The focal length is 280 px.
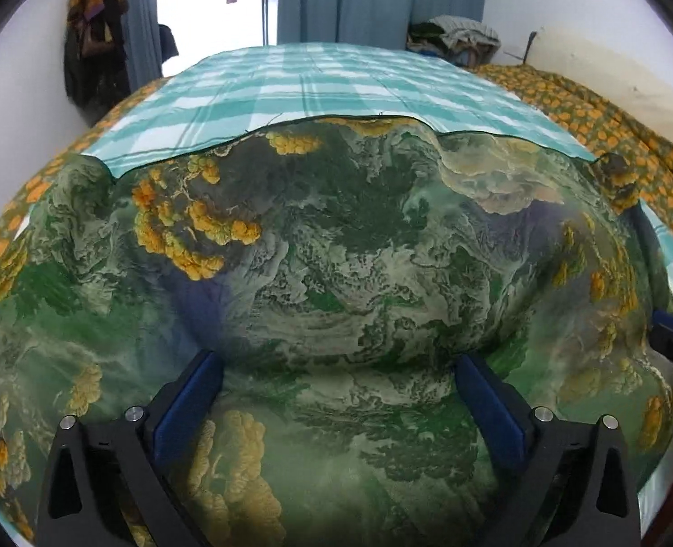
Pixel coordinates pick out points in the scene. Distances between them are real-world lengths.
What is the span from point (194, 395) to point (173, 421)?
0.67 inches

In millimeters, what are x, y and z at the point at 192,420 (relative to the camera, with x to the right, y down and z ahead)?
(-49, 50, 76)

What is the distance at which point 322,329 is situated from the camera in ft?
0.39

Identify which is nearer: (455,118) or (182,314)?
(182,314)

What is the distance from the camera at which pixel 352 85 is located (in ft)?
1.52

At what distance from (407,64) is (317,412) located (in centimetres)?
105.5

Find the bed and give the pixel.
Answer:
[610,127]

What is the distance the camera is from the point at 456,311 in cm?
12.0

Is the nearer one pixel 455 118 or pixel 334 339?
pixel 334 339

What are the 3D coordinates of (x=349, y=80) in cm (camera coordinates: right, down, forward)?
(2.8, -41.8, 49.4)

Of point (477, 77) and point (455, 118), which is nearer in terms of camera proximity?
point (455, 118)

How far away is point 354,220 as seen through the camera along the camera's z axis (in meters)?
0.13

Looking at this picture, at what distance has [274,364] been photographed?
11.8 cm

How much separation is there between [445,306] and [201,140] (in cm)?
33.1

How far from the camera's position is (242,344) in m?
0.12

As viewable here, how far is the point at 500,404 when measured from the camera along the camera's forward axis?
0.233 feet

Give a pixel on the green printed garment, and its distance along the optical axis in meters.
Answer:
(349, 257), 0.124 meters

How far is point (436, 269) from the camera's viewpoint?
0.12 m

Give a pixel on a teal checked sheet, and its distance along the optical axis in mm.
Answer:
(340,86), 451 mm

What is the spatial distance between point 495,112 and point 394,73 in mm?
295
